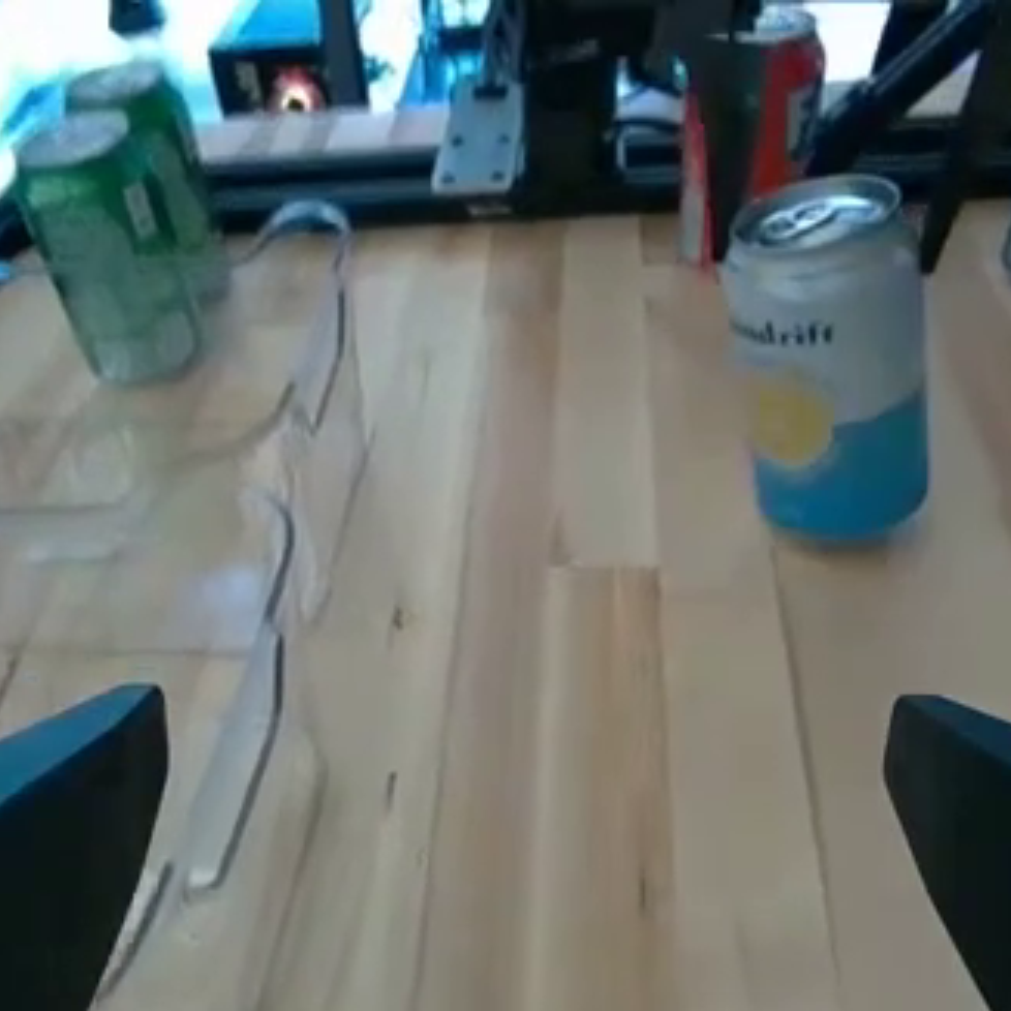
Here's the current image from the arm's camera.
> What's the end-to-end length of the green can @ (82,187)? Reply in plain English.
The true length of the green can @ (82,187), not its pixel size, is 12.8cm.
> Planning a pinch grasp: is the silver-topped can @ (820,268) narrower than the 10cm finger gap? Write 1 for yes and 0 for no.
1
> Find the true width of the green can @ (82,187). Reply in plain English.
The green can @ (82,187) measures 5.9cm across.
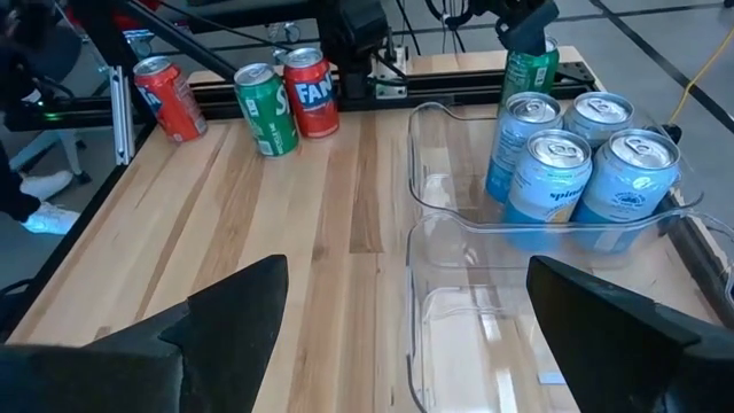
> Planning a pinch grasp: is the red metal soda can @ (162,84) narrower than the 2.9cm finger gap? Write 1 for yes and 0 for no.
0
